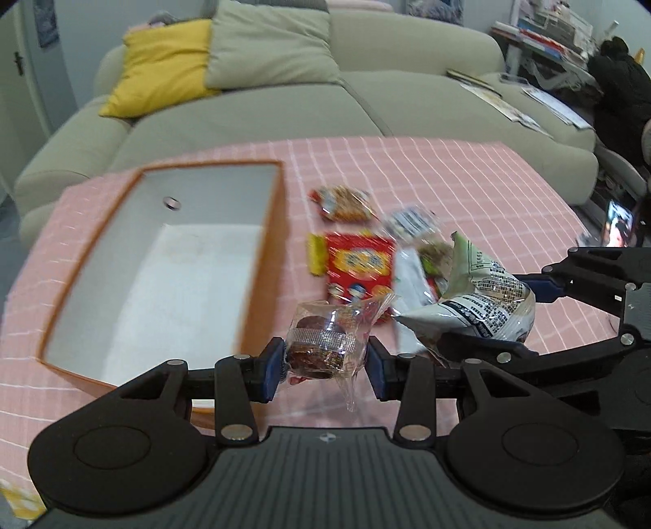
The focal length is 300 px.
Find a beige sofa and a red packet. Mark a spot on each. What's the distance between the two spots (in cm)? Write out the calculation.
Beige sofa: at (387, 94), depth ≈ 80.7 cm
Red packet: at (360, 265), depth ≈ 35.5 cm
Offset across the image ≈ 55.9 cm
Depth offset = 80.7 - 35.5 = 45.2 cm
Straight-line distance = √(offset across the image² + depth offset²) = √(55.9² + 45.2²) = 71.9 cm
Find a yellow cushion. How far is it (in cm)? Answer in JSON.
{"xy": [163, 65], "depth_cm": 70.8}
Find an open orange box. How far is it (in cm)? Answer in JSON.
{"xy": [261, 261], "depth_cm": 25.7}
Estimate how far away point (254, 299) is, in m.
0.24
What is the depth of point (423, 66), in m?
1.06
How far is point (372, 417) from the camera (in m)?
0.28
